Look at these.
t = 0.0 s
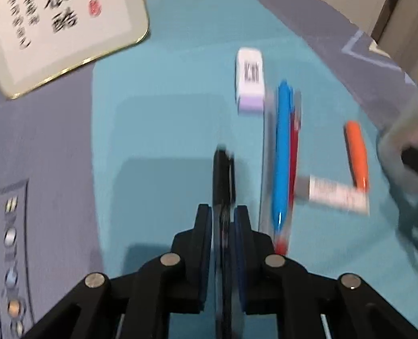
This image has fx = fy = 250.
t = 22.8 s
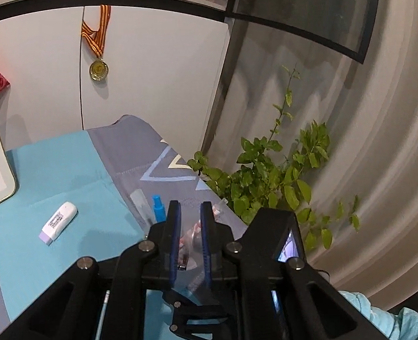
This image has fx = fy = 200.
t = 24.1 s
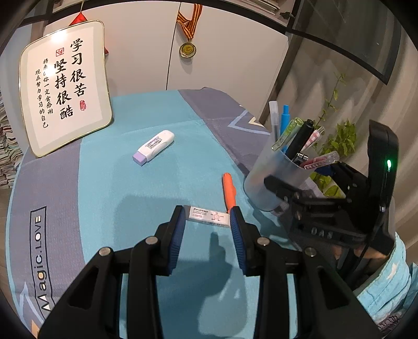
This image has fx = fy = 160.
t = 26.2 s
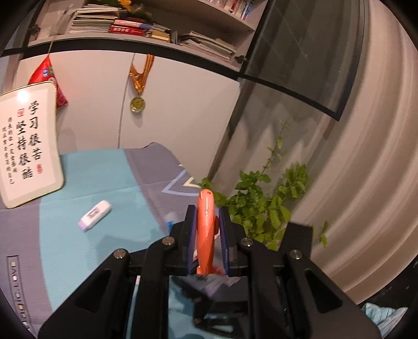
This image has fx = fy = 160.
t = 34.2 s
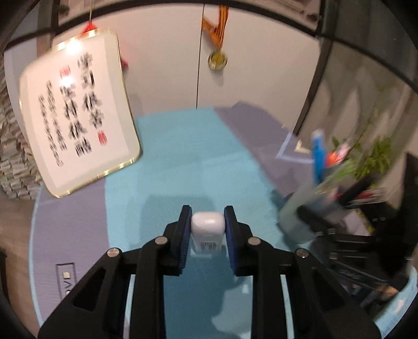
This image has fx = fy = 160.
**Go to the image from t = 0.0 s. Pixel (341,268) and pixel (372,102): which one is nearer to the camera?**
pixel (341,268)

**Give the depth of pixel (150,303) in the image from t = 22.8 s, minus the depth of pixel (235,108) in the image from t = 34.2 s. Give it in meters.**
-0.213

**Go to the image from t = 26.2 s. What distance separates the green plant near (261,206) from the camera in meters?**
0.632

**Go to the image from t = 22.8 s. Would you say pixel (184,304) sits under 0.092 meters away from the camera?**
No.

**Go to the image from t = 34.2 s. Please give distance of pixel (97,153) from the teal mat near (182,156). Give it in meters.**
0.144

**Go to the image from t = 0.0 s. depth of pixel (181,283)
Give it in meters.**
0.075

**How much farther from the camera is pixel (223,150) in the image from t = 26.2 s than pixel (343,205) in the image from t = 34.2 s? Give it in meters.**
0.860

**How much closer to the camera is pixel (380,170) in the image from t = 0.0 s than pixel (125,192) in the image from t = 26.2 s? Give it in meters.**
0.146

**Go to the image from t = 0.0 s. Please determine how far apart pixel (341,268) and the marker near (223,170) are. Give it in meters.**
0.104

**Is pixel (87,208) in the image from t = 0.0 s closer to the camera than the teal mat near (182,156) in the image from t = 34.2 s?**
Yes.

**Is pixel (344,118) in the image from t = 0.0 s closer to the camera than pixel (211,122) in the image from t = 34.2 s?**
Yes.

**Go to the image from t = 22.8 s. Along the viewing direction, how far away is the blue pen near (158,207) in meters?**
0.166

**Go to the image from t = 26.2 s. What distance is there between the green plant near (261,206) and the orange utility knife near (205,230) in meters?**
0.577

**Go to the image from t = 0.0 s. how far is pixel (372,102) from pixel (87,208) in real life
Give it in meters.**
0.282

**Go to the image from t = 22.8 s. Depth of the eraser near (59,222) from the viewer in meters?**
0.222

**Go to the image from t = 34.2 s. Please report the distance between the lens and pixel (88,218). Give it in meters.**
0.170

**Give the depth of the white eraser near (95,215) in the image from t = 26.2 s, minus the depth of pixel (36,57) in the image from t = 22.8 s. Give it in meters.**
-0.095

